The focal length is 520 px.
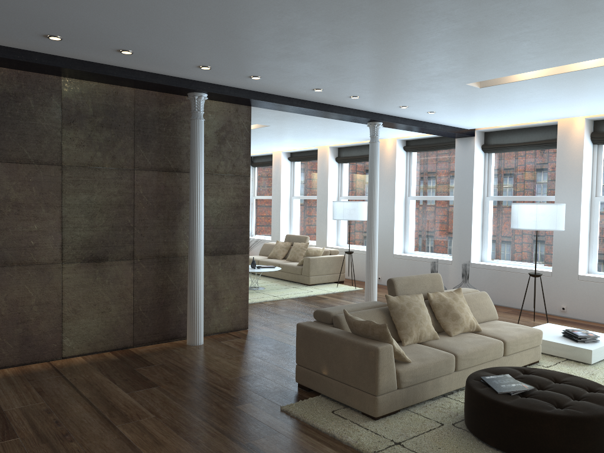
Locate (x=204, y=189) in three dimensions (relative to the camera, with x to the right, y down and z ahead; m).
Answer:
(-1.19, -0.46, 6.37)

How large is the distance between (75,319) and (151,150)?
2011 millimetres

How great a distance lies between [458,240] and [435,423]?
591 centimetres

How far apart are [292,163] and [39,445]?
10.8 meters

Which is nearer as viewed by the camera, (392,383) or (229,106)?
(392,383)

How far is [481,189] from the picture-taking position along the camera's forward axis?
934 cm

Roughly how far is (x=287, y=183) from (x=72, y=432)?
10.4m

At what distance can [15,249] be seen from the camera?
5112 millimetres

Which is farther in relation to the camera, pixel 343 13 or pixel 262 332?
pixel 262 332

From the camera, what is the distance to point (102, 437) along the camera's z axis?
365cm

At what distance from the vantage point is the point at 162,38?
14.1 feet

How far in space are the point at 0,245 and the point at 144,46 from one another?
2.37m

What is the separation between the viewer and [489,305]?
5.92m

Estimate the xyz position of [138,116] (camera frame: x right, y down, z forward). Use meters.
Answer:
(-1.81, -1.22, 5.82)

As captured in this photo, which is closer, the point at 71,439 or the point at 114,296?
the point at 71,439

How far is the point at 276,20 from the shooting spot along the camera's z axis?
3839mm

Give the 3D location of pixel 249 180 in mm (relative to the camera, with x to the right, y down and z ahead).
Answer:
(-676, -600, 6776)

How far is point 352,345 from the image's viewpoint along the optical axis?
13.6 feet

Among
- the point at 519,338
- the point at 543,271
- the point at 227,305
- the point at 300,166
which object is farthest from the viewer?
the point at 300,166

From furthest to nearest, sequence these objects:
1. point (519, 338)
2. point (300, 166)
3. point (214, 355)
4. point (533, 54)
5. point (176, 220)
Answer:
point (300, 166)
point (176, 220)
point (214, 355)
point (519, 338)
point (533, 54)

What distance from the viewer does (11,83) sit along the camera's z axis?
16.5ft

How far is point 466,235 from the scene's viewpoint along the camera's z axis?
932 cm

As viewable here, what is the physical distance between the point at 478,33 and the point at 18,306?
4.87 m
